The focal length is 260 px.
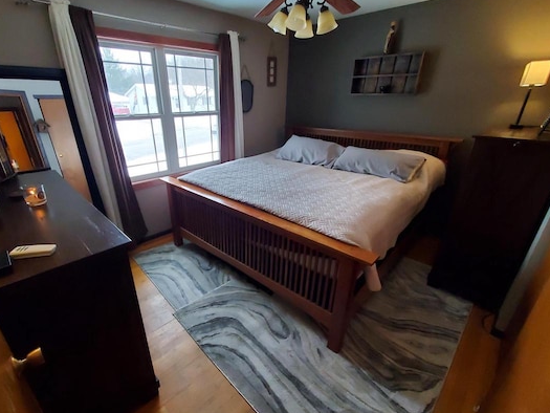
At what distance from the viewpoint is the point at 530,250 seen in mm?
1689

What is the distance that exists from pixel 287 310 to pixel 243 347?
0.43 metres

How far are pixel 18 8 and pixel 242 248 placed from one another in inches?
91.8

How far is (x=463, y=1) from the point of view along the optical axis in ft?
8.14

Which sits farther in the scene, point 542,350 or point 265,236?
point 265,236

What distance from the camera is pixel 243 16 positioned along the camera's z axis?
9.73 feet

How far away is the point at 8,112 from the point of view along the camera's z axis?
1.74 meters

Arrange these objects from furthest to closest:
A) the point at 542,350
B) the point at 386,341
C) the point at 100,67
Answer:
the point at 100,67 > the point at 386,341 > the point at 542,350

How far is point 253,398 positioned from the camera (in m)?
1.34

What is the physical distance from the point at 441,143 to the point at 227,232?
232 centimetres

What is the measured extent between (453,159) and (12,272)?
3.46 m

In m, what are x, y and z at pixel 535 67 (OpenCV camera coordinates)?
(1.94, -1.04, 2.12)

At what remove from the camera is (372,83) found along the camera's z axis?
3.08 meters

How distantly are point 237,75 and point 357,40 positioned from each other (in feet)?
4.74

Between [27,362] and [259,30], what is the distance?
369cm

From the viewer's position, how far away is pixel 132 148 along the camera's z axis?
2585mm

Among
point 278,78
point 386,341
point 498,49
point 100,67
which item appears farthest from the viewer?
point 278,78

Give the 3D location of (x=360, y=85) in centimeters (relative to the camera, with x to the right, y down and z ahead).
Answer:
(99, -143, 317)

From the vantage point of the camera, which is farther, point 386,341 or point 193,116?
point 193,116

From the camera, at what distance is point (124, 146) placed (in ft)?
8.28

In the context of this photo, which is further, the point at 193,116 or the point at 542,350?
the point at 193,116

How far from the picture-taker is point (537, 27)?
7.44 ft

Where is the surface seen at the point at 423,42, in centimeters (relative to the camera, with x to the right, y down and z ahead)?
(147, -164, 274)
